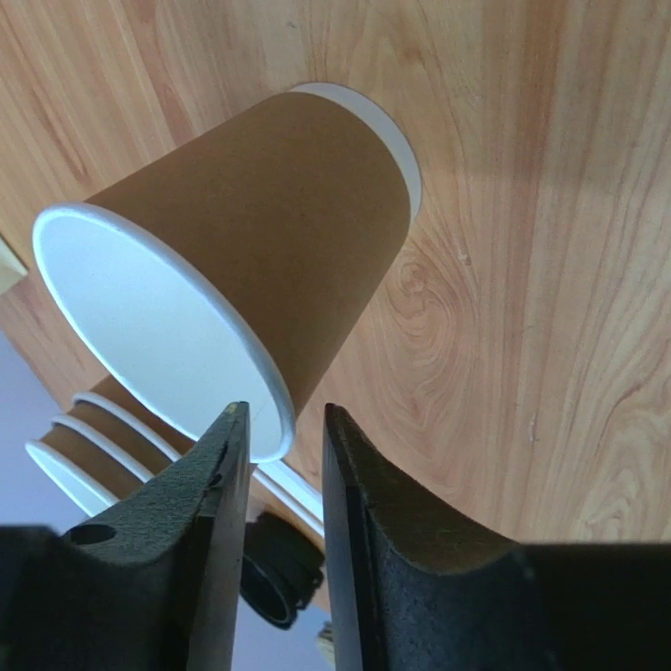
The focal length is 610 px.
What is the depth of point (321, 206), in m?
0.152
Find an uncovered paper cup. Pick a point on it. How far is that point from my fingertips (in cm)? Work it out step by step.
Where the fingertips would meet: at (287, 418), depth ~ 14.9 cm
Uncovered paper cup: at (212, 267), depth ~ 12.8 cm
Forward = object depth - fingertip depth = 12.8 - 14.9 = -2.1 cm
Right of the fingertips ~ -1.5 cm
Down from the fingertips ~ -3.5 cm
Total distance = sqrt(forward**2 + right**2 + down**2) = sqrt((-2.1)**2 + (-1.5)**2 + (-3.5)**2) = 4.3 cm
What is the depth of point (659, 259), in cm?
16.0
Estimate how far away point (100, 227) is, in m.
0.135
